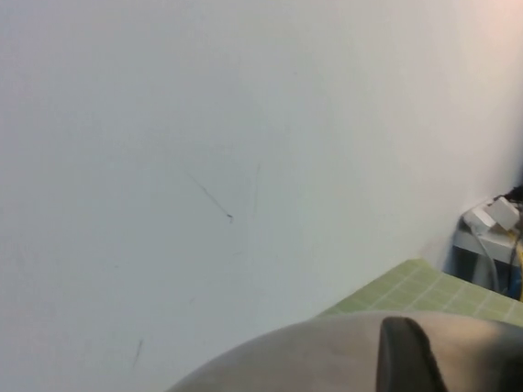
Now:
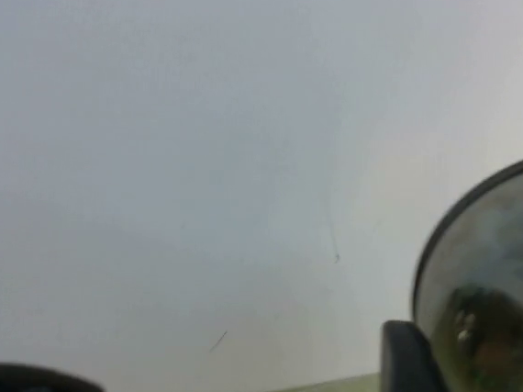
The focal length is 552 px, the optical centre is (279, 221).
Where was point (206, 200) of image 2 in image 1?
[32, 230]
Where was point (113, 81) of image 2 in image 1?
out of view
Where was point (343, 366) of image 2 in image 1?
[293, 313]
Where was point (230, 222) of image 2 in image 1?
[77, 239]
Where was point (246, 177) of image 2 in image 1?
[68, 189]
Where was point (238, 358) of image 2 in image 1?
[167, 357]
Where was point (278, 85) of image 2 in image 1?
[50, 82]
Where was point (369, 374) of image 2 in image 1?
[324, 307]
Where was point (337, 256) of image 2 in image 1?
[227, 220]
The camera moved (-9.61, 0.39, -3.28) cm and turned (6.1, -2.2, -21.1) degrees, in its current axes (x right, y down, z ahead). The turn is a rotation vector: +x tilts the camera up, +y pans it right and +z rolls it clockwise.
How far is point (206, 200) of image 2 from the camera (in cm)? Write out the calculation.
Match in image 1: (32, 230)
Lens distortion: small
Corrected for the turn = (32, 230) rotated by (-6.1, 2.2, 21.1) degrees = (59, 203)
Shift in x = 59 - 206 = -147 px
Pixels from centre = 59 - 279 = -220 px
Depth = (focal length * move right - pixels from centre * move ahead) / shift = (552 * (-9.61) - (-220) * (-3.28)) / (-147) = (-5304.72 - 721.6) / (-147) = -6026.32 / (-147) = 41.0 cm
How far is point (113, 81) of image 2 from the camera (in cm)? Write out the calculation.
Match in image 1: out of view, so can't triangulate
Estimated depth ≈ 32.1 cm
